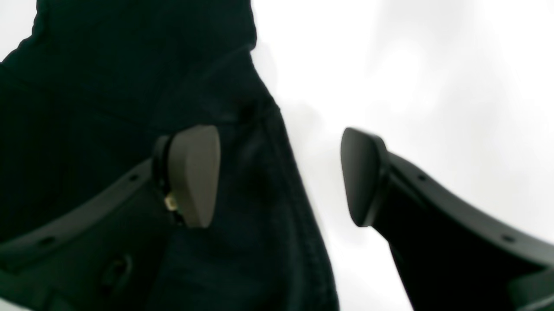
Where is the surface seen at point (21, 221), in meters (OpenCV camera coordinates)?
(-0.167, 0.043, 0.151)

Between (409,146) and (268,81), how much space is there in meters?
0.11

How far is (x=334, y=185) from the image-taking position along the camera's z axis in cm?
15.8

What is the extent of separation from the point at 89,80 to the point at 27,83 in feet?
0.15

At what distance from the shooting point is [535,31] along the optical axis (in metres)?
0.15

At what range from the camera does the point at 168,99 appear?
0.490 feet

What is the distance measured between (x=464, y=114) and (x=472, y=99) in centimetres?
1.1

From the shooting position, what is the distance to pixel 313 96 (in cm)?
16.8

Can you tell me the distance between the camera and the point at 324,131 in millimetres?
164

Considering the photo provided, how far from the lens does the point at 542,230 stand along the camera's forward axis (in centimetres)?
14.2

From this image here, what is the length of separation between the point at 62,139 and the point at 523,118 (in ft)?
0.98

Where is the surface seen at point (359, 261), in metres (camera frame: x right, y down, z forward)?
(0.052, 0.068, 0.152)

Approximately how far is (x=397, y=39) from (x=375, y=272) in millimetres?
158

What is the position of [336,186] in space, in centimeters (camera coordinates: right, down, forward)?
(4.0, 2.1, 15.8)

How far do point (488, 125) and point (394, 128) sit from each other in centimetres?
5.8

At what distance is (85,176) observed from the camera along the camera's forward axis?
0.498ft

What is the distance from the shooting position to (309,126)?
16.5cm

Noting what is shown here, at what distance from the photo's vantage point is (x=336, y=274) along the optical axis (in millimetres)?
150
